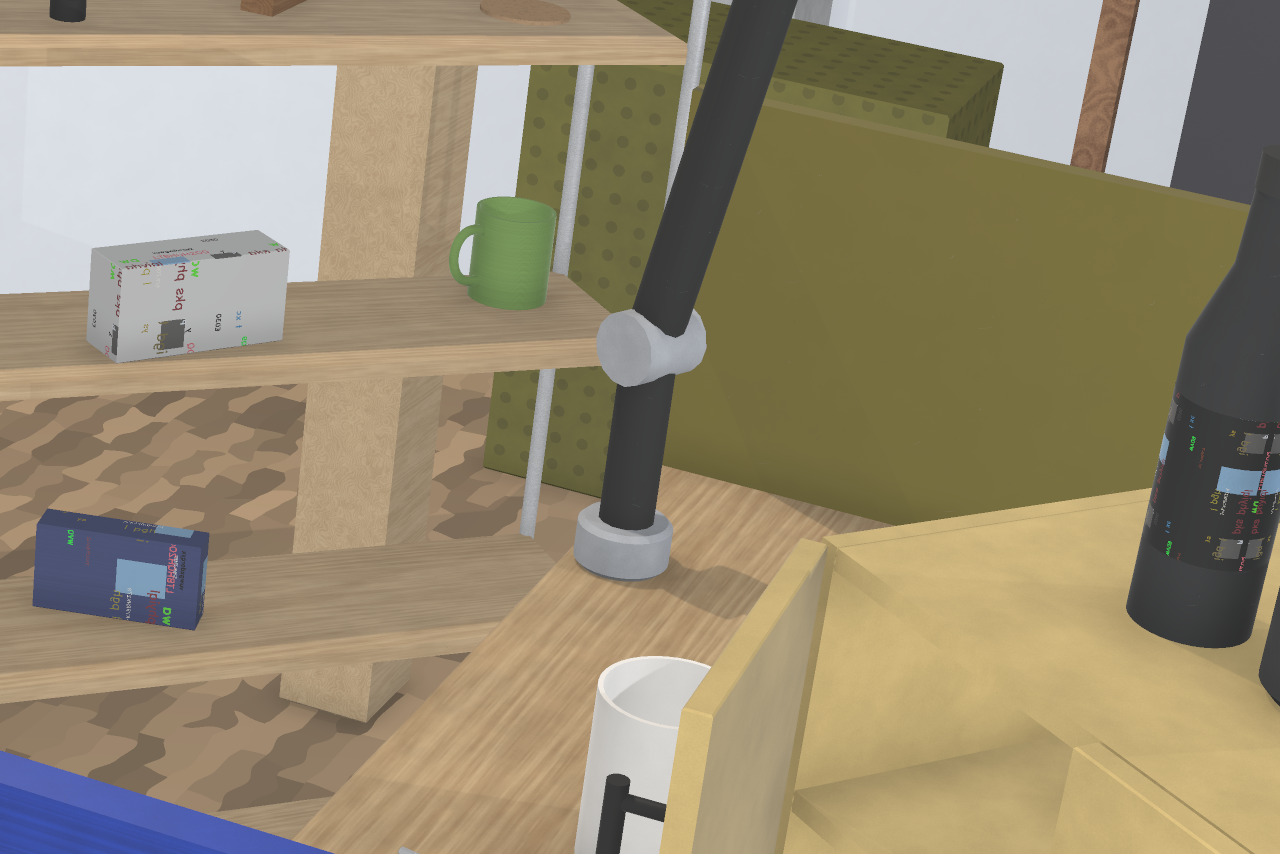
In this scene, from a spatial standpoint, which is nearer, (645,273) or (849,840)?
(849,840)

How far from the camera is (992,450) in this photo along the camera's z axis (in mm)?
2010

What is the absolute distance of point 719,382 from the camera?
6.774 ft

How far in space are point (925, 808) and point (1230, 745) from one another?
0.741ft

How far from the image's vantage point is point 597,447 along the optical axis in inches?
153.19

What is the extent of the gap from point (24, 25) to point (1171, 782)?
1526 millimetres

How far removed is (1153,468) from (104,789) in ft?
3.719

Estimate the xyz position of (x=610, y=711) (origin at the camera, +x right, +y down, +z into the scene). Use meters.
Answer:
(-0.016, 0.158, 1.502)

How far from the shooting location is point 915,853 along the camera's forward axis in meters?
1.322

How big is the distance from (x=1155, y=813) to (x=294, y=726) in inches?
85.83

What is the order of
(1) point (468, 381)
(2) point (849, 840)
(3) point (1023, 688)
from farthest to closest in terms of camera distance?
(1) point (468, 381) > (2) point (849, 840) > (3) point (1023, 688)

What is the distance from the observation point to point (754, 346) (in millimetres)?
2046

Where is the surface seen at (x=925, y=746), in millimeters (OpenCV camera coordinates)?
(148, 165, 1402)

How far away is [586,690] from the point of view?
5.734 feet

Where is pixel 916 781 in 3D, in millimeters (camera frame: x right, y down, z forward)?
(142, 181, 1388)

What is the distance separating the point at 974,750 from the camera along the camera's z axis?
1424 mm

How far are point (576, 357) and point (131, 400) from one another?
4.973 ft

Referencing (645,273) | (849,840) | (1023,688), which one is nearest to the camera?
(1023,688)

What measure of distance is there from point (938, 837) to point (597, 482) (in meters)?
2.582

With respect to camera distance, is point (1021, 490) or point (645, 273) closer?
point (645, 273)

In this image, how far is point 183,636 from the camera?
2679 mm

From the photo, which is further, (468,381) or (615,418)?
(468,381)

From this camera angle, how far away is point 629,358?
6.054ft
